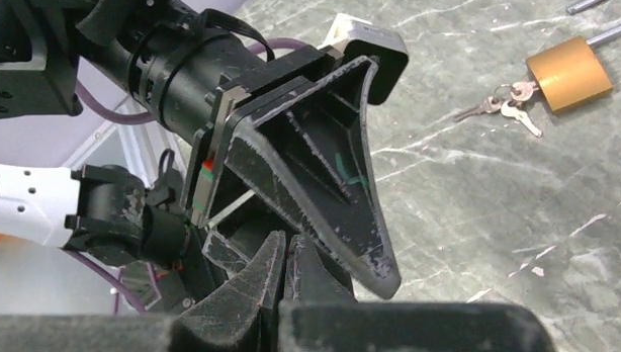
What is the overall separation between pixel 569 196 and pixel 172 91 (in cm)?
30.2

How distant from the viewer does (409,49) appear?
0.462m

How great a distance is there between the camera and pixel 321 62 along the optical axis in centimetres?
21.4

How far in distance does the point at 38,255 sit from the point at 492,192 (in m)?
0.665

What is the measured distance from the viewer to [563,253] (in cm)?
32.7

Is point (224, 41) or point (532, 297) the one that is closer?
point (224, 41)

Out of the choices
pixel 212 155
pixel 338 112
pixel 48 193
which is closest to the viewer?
pixel 212 155

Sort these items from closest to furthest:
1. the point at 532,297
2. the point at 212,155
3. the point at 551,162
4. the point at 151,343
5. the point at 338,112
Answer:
the point at 151,343 < the point at 212,155 < the point at 338,112 < the point at 532,297 < the point at 551,162

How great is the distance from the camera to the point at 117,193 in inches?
16.67

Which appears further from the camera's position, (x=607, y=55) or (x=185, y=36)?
(x=607, y=55)

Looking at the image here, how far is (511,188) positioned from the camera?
362 millimetres

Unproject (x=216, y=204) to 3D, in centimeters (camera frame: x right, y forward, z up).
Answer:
(-4.1, 19.1, -1.3)

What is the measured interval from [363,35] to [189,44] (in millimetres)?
100

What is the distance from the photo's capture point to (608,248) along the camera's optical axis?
313mm

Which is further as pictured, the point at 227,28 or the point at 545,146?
the point at 545,146

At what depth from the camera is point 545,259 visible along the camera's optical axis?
0.331m

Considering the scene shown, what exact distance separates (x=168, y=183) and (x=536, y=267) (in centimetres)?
42.5

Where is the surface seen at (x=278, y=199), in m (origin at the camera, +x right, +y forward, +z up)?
(-0.012, 0.164, -0.009)

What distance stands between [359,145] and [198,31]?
0.307ft

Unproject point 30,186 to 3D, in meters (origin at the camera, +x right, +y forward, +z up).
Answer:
(-0.244, 0.379, -0.009)

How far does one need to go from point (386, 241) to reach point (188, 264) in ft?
1.240

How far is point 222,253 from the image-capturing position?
201 mm

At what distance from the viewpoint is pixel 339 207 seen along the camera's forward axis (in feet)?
0.559
